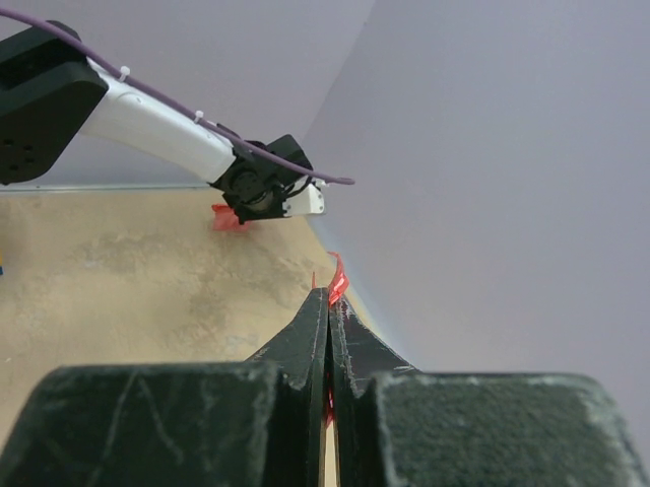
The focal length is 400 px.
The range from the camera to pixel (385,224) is 31.3 inches.
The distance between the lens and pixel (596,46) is 19.5 inches.
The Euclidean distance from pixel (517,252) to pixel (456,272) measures 4.4 inches.
